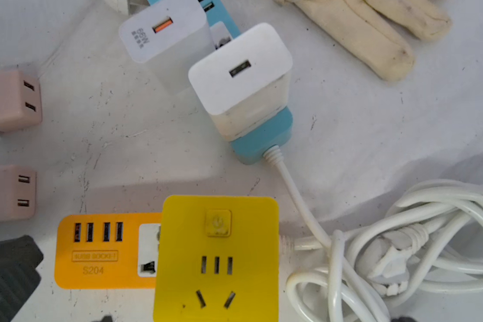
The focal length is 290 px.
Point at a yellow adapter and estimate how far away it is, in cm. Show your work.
Location: (217, 278)
Edges: (159, 263), (278, 265)
Size in pixels = √((278 - 159)² + (265 - 263)²) = 119 px
Physical size ≈ 5.8 cm
Depth = focal length · physical size / size in pixels = 290 · 5.8 / 119 = 14.1 cm
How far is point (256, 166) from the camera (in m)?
0.240
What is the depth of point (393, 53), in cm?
23.1
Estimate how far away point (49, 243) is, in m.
0.243
